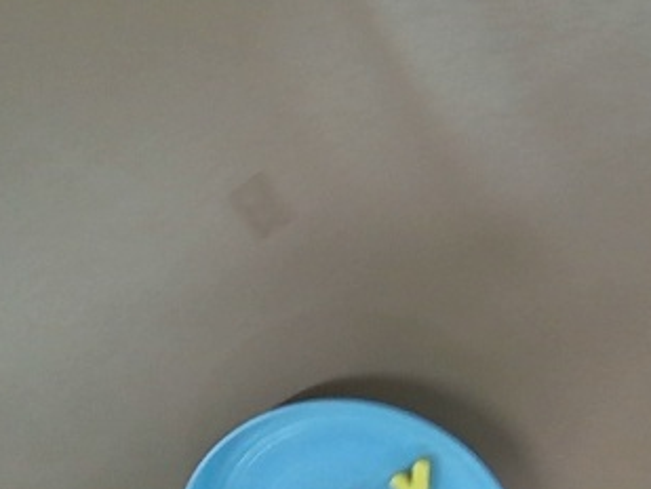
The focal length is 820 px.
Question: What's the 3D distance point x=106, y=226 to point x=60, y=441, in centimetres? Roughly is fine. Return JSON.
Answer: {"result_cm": 13}

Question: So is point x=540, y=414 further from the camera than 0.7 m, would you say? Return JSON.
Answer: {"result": false}

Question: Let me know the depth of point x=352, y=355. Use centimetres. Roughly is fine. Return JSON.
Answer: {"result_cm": 44}

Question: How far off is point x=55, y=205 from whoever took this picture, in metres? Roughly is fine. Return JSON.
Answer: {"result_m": 0.46}

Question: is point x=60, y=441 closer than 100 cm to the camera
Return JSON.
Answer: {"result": true}

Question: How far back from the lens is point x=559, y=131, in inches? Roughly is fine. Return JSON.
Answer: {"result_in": 16}

